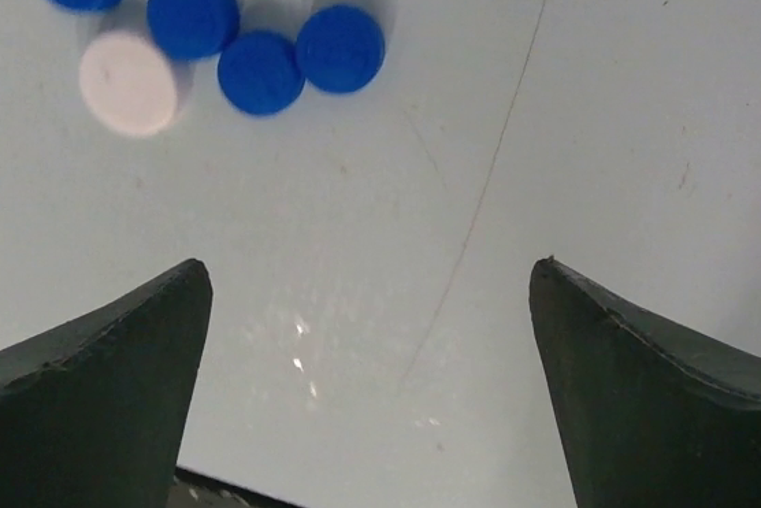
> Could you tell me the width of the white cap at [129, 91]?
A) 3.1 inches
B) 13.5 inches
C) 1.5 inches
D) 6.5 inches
C) 1.5 inches
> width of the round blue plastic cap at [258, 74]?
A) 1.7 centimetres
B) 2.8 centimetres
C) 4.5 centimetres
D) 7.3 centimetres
B) 2.8 centimetres
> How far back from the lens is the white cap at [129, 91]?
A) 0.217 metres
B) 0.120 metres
A) 0.217 metres
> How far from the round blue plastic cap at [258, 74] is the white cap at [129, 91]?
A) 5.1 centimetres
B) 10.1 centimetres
A) 5.1 centimetres
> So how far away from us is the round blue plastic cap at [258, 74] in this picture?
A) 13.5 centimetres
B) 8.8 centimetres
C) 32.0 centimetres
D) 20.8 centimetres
D) 20.8 centimetres
